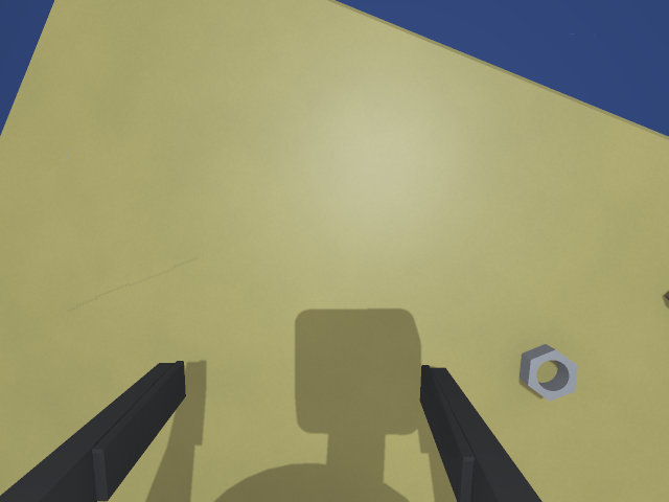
Judging from the image, how far is point (8, 165) from the nut at (560, 379)? Roughly is fine. -> 19 centimetres
Say the depth of point (405, 240). Roughly is fine. -> 12 centimetres
What's the z-distance of the nut at (560, 379) from the camera? Roughly is fine. -> 11 centimetres
Compute the depth of point (121, 87) in camera coordinates. Roughly is fine. -> 13 centimetres
How far is point (591, 217) to point (66, 292)? Roughly is fine. -> 17 centimetres
How far from the camera would you say point (66, 292) is? Roughly is fine. -> 13 centimetres
